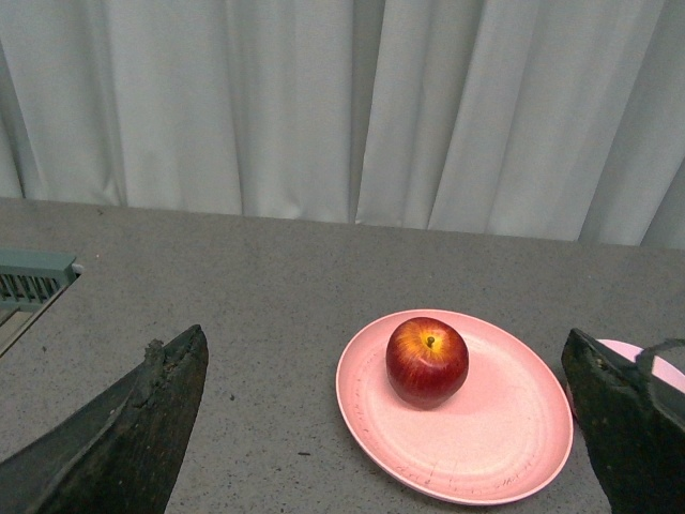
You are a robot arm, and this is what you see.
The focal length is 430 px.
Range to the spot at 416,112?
Around 25.1 in.
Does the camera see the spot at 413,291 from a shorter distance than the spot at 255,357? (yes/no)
no
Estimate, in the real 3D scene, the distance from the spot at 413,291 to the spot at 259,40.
approx 16.4 in
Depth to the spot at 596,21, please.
I'd estimate 22.1 in.
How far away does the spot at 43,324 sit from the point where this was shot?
It's about 19.7 in away.
